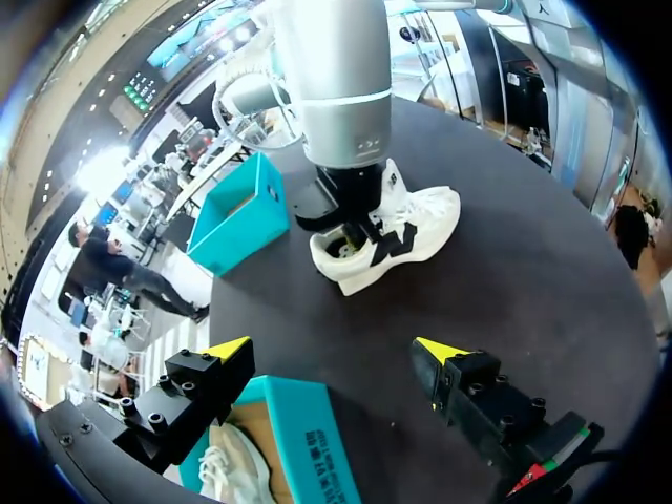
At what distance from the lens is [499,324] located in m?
0.253

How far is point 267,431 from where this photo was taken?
0.314 m

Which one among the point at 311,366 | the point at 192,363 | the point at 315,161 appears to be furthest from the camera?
the point at 311,366

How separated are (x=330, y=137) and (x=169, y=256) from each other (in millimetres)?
4702

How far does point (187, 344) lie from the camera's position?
184.9 centimetres

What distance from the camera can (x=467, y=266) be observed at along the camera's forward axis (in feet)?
1.068

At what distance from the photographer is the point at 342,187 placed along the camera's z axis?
24.2 cm

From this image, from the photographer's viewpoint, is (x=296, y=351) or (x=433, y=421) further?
(x=296, y=351)

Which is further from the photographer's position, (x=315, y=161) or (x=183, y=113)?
(x=183, y=113)

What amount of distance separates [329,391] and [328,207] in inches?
11.40

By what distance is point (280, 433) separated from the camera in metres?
0.185

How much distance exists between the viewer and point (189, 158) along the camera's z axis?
439.6 cm

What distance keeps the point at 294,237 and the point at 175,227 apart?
1.576m

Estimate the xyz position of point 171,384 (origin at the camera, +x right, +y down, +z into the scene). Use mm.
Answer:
(-59, 47, 55)

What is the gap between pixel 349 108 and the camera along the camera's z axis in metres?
0.152

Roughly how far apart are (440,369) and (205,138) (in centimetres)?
607.9

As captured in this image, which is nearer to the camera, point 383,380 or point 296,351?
point 383,380

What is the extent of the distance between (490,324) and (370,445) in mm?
257

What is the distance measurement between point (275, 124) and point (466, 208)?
117.45 inches

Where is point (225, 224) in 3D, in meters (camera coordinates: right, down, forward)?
(-0.282, -0.086, 0.524)

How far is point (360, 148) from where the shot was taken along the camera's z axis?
7.44 inches

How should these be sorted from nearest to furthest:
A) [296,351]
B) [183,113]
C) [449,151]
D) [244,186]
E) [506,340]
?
[506,340] < [296,351] < [449,151] < [244,186] < [183,113]

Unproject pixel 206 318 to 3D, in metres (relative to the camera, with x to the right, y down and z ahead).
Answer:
(-1.281, 0.617, 1.907)
